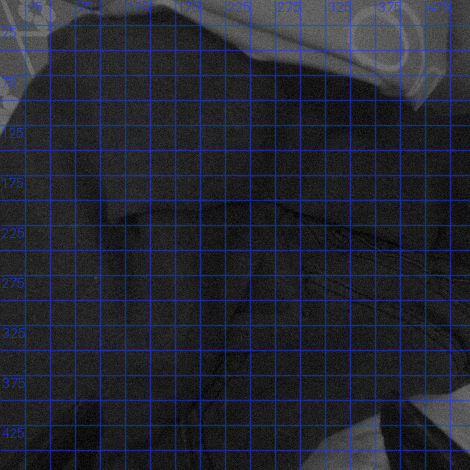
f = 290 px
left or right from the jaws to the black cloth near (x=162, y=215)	left
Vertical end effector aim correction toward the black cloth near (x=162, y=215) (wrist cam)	up
